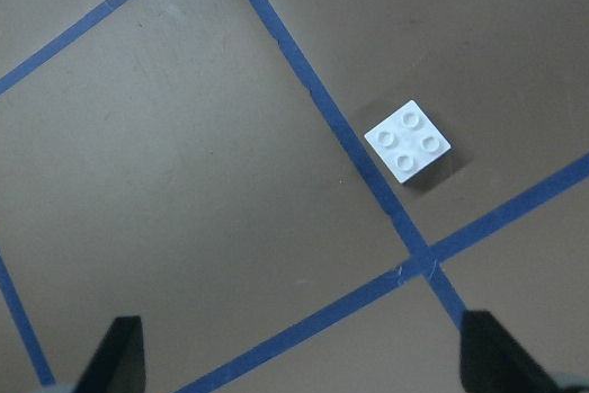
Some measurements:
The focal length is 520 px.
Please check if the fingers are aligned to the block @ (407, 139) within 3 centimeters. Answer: nope
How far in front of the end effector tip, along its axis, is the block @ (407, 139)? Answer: 4.7 inches
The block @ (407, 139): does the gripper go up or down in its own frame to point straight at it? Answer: up
